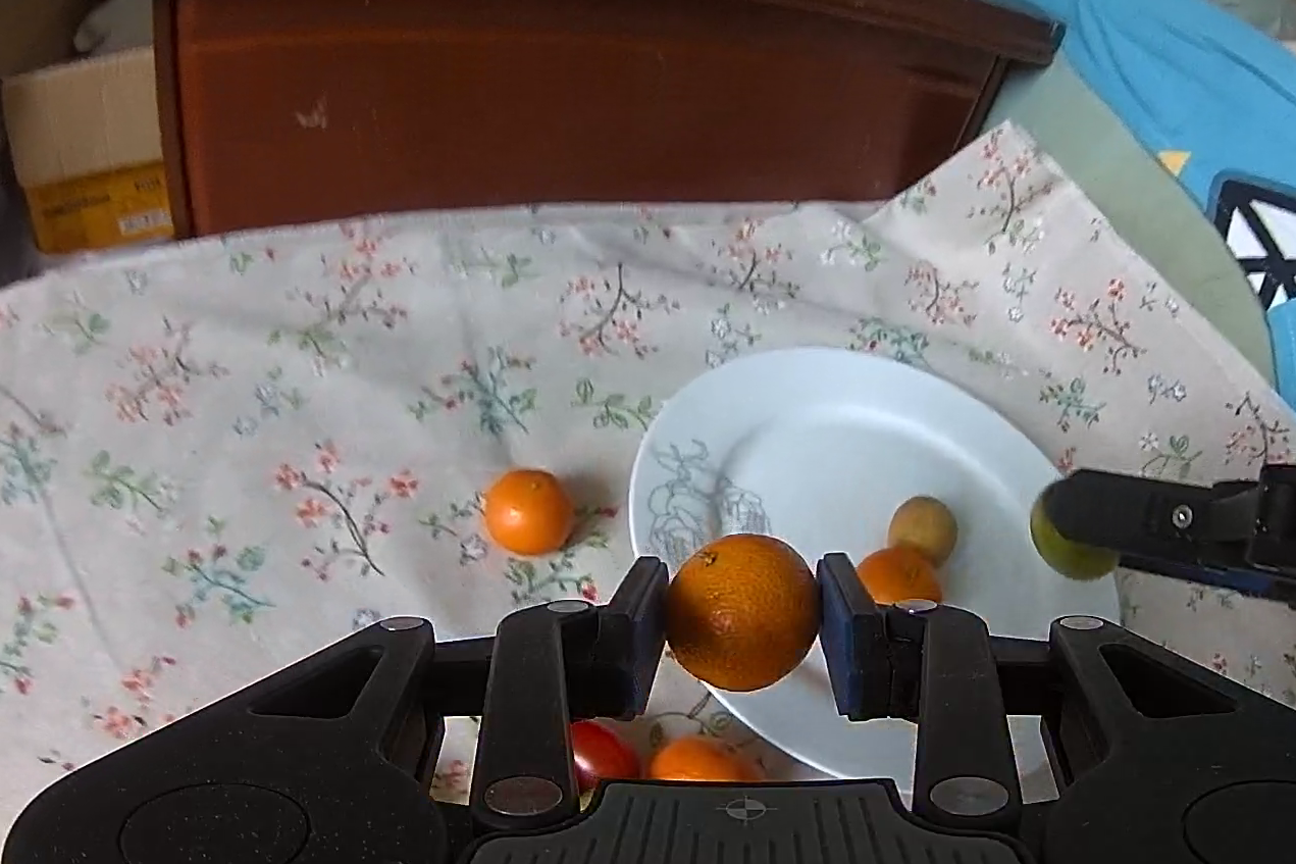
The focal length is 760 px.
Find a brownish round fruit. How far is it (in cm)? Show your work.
Location: (923, 528)
Edges: (893, 514), (957, 541)
Span in the image = sqrt((957 - 893)^2 + (541 - 514)^2) = 69 px
Actual span ≈ 2.6 cm
Distance = focal length * actual span / span in the image = 760 * 2.6 / 69 = 28.6 cm
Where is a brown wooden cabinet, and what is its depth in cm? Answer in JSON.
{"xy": [561, 94], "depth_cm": 32.2}
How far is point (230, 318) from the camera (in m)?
0.270
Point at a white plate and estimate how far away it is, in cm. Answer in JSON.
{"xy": [828, 443], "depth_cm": 32.2}
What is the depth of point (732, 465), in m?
0.294
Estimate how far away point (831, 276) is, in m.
0.414
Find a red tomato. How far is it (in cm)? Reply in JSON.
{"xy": [602, 751], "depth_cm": 19.1}
